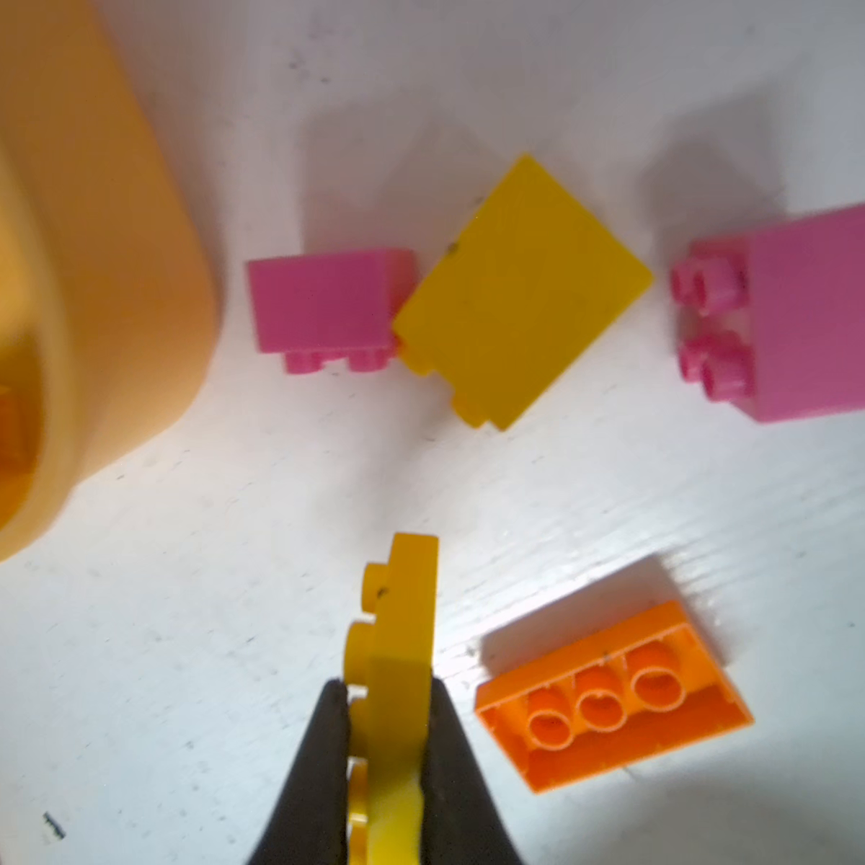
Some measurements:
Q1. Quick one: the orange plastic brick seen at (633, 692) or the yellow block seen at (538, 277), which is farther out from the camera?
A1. My answer is the orange plastic brick.

